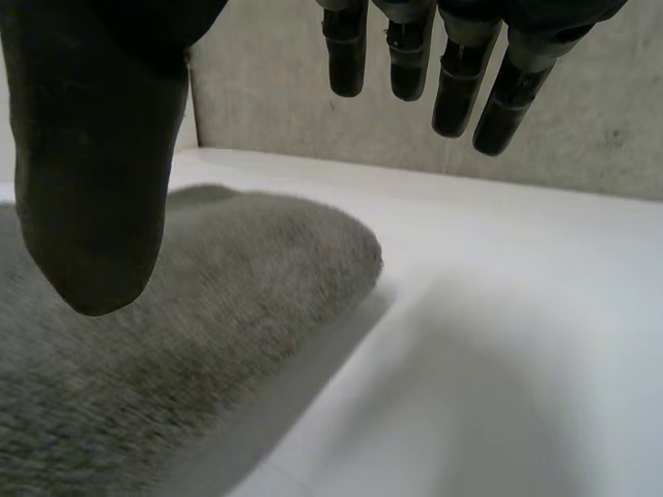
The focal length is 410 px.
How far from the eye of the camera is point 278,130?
0.801 metres

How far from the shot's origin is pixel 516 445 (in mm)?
186

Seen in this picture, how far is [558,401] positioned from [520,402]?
0.068 ft

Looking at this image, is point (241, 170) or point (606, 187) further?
point (241, 170)

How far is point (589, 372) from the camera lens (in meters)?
0.230

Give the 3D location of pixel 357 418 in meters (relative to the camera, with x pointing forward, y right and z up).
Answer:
(0.200, 0.015, -0.085)

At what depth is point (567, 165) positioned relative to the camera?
54.1 cm

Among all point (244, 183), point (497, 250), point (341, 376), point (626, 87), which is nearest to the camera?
point (341, 376)

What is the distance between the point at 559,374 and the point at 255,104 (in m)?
0.736

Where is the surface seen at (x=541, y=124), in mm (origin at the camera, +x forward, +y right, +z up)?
(543, 286, 162)

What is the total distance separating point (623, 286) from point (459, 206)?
20.5 cm

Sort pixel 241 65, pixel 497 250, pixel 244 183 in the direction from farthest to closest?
pixel 241 65
pixel 244 183
pixel 497 250

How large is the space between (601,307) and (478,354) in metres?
0.119

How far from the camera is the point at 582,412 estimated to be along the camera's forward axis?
0.203 m

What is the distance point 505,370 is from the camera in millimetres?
231

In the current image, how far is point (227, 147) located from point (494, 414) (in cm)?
81.5

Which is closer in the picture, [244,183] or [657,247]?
[657,247]

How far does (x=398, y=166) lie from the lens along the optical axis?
2.225ft

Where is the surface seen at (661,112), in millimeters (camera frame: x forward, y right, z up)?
(471, 388, 155)

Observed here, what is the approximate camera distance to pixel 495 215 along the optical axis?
0.463m

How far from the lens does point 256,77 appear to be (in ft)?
2.588

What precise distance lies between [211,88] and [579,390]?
0.859 m

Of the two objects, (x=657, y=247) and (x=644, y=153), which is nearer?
(x=657, y=247)
